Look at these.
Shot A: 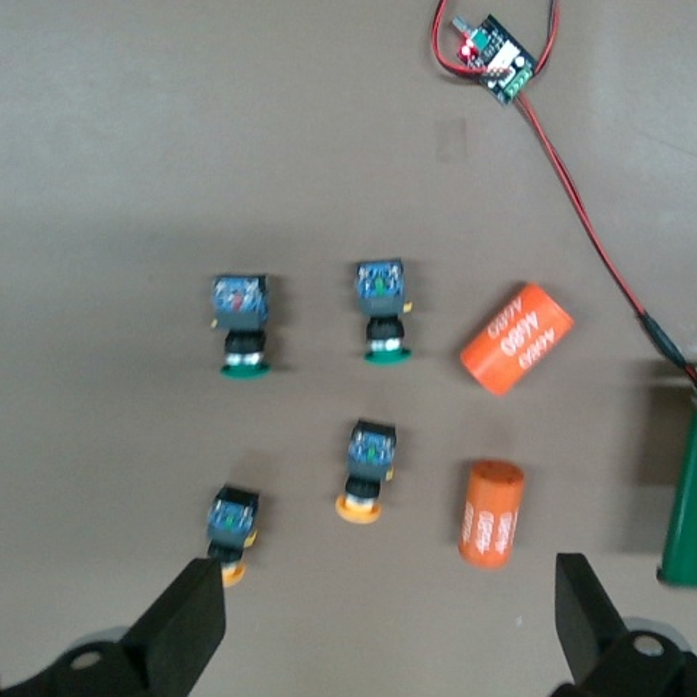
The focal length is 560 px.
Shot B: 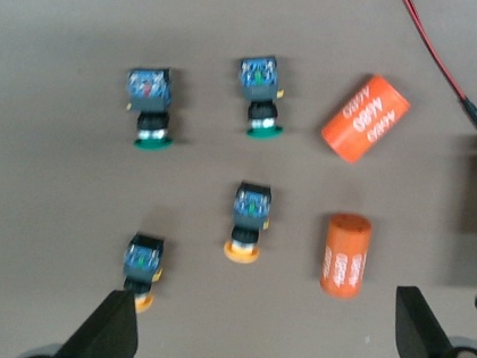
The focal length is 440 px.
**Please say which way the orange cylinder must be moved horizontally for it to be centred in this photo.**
left

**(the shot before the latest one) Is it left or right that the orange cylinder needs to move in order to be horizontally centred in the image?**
left

